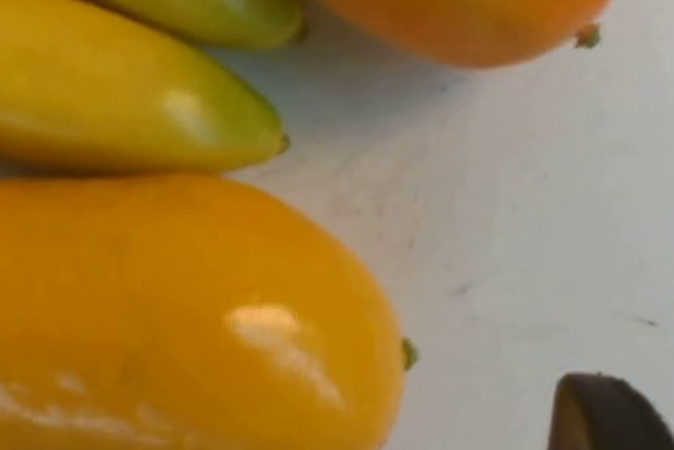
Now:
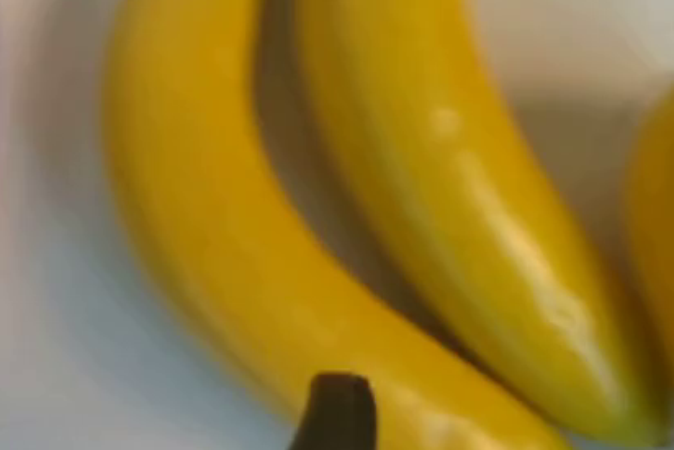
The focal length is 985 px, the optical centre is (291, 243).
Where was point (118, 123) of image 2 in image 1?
out of view
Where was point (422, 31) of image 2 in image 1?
out of view
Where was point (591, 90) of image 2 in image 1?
out of view
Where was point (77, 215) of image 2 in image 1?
out of view
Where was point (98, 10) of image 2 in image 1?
out of view
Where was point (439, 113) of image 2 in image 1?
out of view
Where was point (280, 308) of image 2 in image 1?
out of view
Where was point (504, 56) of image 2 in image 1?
out of view
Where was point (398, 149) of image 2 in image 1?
out of view
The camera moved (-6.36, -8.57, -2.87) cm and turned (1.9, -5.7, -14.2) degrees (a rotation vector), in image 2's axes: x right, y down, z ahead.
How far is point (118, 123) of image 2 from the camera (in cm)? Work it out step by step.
Same point in image 1: out of view, so can't triangulate
Estimated depth ≈ 22.1 cm
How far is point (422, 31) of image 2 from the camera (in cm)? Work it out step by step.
Same point in image 1: out of view, so can't triangulate
Estimated depth ≈ 21.3 cm
